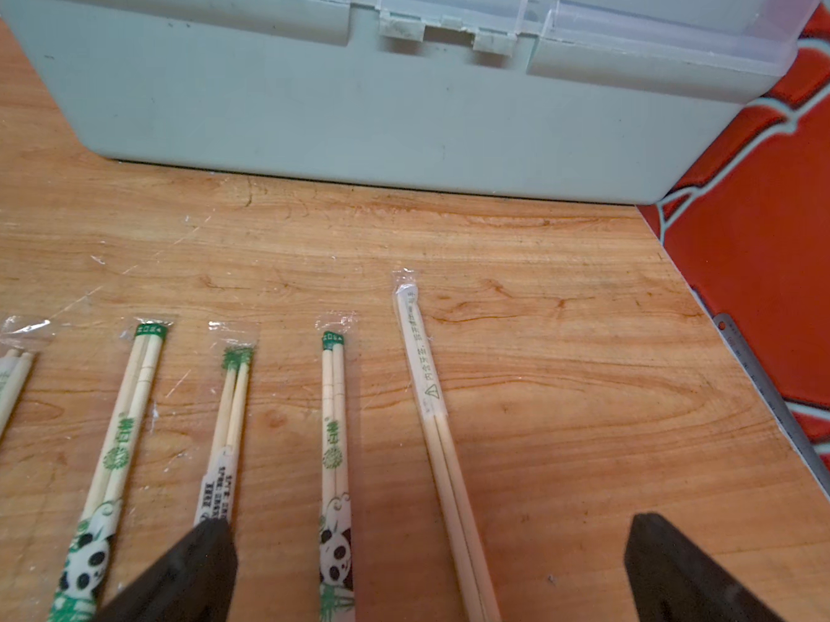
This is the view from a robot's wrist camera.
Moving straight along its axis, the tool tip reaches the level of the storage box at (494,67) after 18 centimeters.
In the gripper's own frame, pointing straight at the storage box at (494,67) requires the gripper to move up.
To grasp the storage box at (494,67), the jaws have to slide right.
